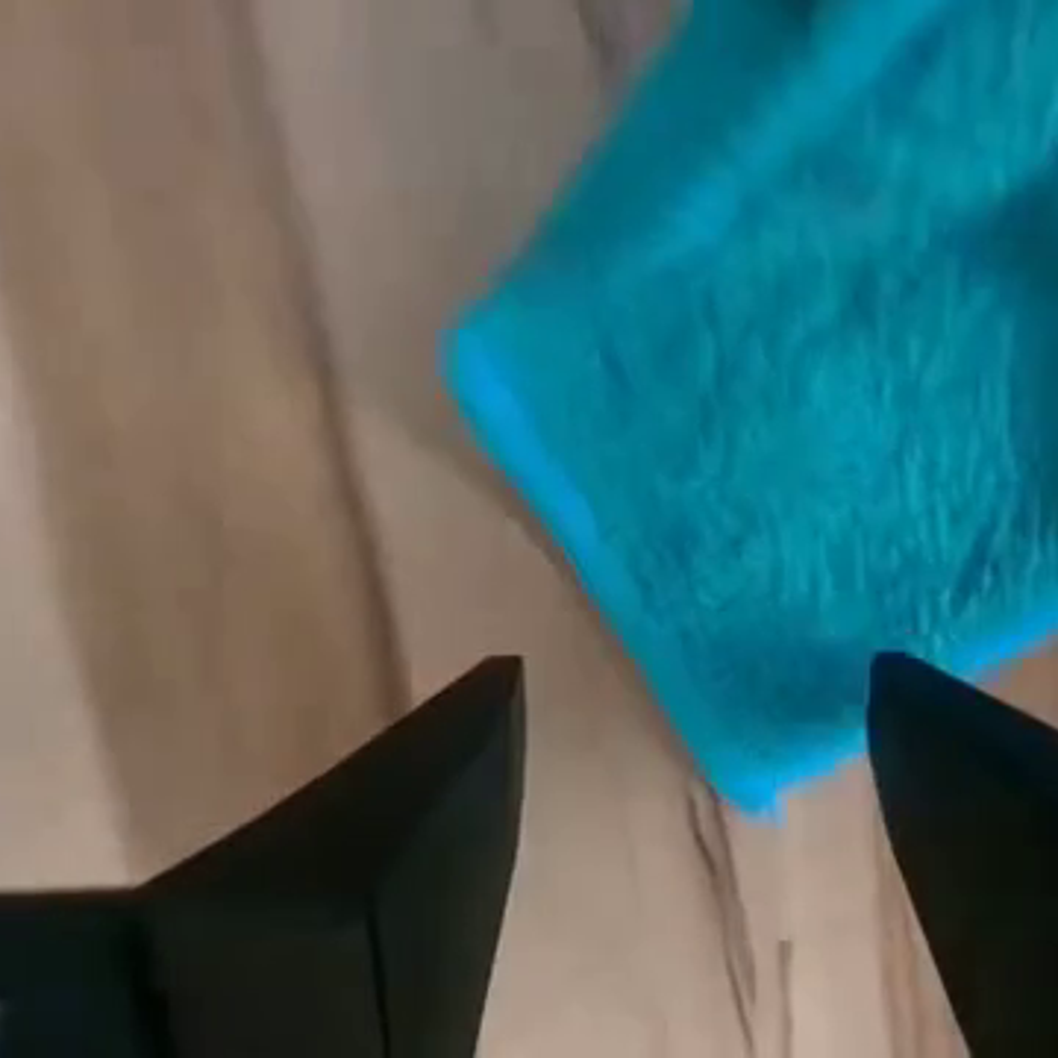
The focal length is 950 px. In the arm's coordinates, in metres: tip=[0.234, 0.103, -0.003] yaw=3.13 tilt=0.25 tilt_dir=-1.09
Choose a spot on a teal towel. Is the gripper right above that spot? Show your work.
Teal towel: pixel (903, 339)
Where the gripper would land: (710, 674)
Offset right in the image ≈ 0.021 m
Offset up in the image ≈ 0.040 m
Image right, in the arm's axes = (cos(yaw), sin(yaw)) = (cos(3.13), sin(3.13)) = (-1.000, 0.012)
Image up, in the arm's axes = (-sin(yaw), cos(yaw)) = (-0.012, -1.000)
Move = offset right * image right + offset up * image up = 0.021 * (-1.000, 0.012) + 0.040 * (-0.012, -1.000) = (-0.021, -0.040) m
Goal = tip + move = (0.234, 0.103) + (-0.021, -0.040) = (0.213, 0.063) m
Distance to move = sqrt((-0.021)^2 + (-0.040)^2) = 0.045 m
Lined up (within 0.02 m)? 0.045 >= 0.02, so no
